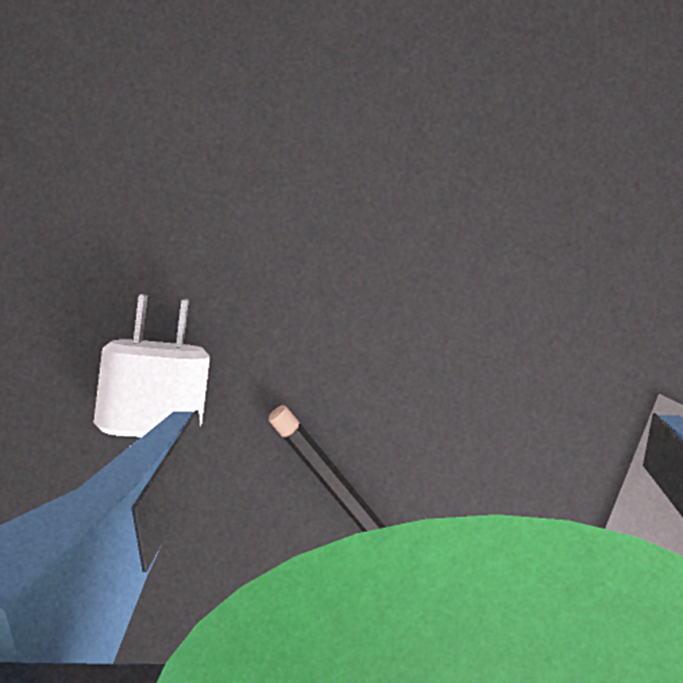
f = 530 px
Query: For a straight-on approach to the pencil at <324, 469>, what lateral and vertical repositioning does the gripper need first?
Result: left 30 millimetres / down 50 millimetres
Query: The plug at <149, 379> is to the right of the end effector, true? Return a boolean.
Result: false
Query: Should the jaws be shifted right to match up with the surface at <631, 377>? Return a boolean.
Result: true
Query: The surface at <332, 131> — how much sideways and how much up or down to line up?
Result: left 27 millimetres / up 64 millimetres
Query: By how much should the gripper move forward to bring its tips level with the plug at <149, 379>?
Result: 43 millimetres
